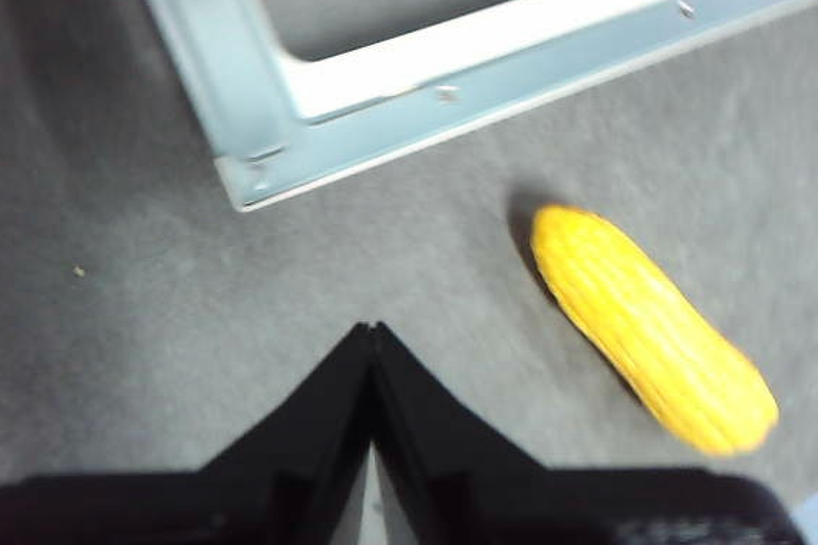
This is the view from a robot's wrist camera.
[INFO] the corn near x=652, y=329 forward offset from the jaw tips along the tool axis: 0.126 meters.
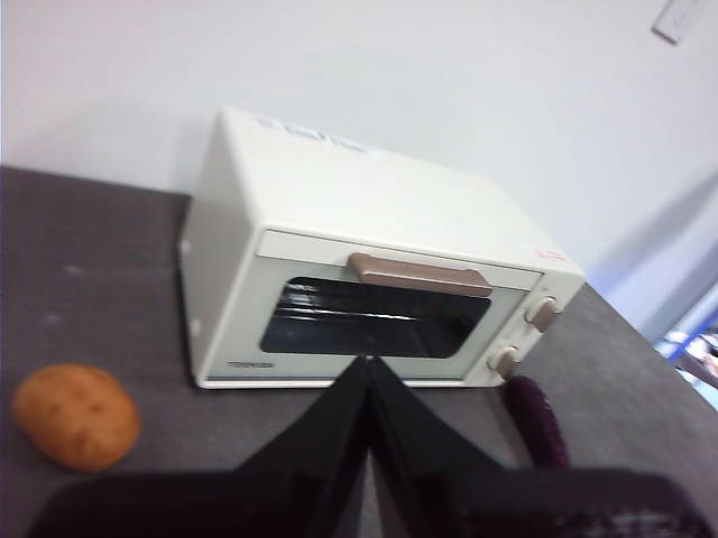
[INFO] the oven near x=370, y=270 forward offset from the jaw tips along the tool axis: 0.254 meters.
